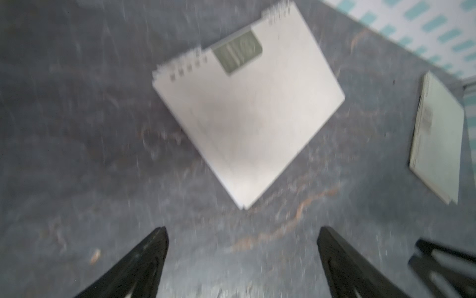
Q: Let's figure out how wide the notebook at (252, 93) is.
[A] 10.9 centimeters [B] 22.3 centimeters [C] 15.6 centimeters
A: [C] 15.6 centimeters
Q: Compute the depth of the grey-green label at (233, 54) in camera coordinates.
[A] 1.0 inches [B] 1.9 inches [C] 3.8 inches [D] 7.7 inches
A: [D] 7.7 inches
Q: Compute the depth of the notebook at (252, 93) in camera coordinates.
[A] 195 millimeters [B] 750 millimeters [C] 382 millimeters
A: [A] 195 millimeters
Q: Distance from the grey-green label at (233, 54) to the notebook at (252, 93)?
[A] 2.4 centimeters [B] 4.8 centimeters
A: [B] 4.8 centimeters
